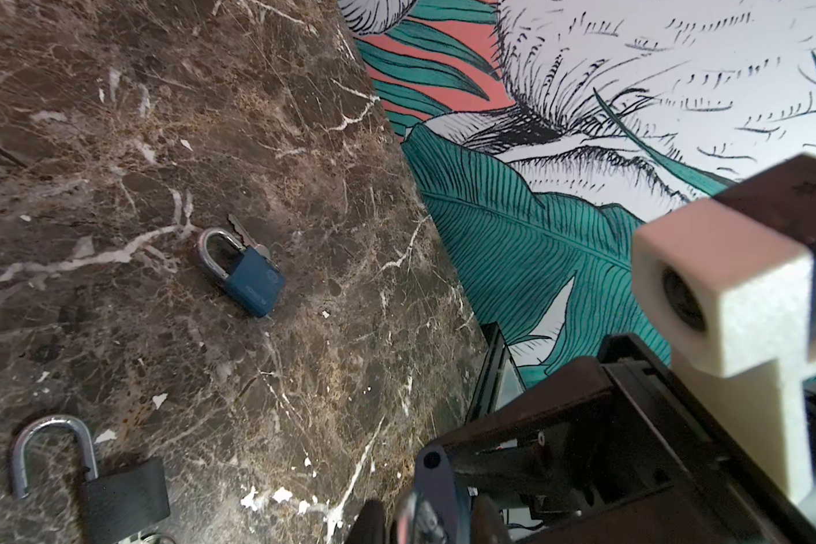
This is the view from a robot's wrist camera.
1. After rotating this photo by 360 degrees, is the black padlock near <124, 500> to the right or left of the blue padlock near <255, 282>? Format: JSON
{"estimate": "left"}
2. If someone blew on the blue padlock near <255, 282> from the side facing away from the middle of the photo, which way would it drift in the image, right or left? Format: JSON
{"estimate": "right"}
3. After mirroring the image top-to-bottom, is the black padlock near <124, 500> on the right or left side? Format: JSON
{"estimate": "left"}
